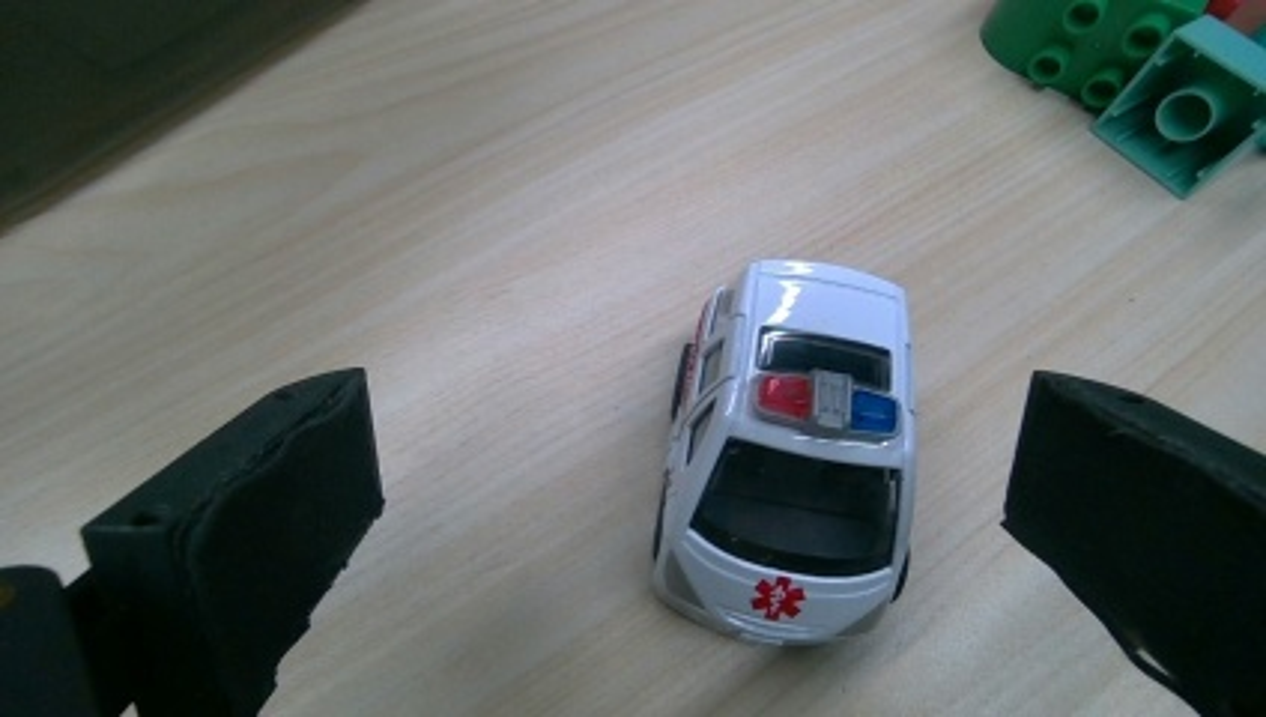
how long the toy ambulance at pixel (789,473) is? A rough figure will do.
Around 0.07 m long.

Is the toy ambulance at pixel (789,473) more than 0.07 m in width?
No

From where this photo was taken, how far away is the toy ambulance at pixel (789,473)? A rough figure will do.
It's about 0.11 m away.

